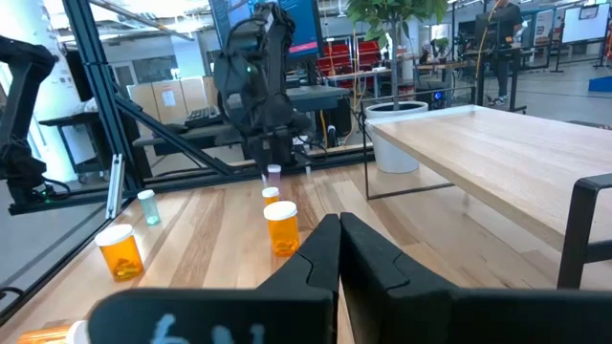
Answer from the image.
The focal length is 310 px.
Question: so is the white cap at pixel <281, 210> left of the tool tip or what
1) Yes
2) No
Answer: 1) Yes

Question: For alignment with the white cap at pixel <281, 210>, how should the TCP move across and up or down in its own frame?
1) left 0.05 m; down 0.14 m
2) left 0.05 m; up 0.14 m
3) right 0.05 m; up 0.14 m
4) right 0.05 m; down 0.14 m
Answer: 1) left 0.05 m; down 0.14 m

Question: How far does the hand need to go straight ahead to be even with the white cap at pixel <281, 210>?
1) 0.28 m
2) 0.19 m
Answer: 1) 0.28 m

